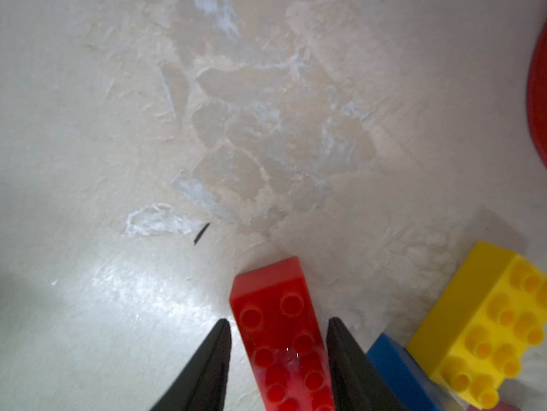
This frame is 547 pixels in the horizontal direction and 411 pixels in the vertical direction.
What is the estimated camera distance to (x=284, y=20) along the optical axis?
0.317 ft

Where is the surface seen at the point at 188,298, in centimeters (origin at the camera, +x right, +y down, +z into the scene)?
(-4.1, 4.1, 11.2)

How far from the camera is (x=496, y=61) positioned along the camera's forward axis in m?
0.102

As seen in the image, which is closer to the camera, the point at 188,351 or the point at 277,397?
the point at 277,397

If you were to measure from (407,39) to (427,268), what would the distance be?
101 millimetres

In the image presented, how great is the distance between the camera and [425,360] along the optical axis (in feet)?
0.352

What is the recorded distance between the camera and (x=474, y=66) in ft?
0.334

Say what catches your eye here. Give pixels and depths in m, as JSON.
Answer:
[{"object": "red brick", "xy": [282, 338], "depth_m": 0.090}, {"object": "blue brick", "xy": [390, 366], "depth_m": 0.105}]

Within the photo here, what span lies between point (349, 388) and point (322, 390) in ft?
0.094

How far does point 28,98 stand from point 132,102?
41 millimetres

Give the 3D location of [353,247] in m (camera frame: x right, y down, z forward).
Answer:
(0.039, 0.019, 0.112)

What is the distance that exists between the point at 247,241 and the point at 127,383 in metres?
0.090

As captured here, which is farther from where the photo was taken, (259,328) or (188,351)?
(188,351)

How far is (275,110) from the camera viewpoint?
0.101 meters

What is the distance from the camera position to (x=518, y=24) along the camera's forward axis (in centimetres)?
10.0

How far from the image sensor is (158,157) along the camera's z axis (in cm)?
10.2

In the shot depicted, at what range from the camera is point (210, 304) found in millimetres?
113
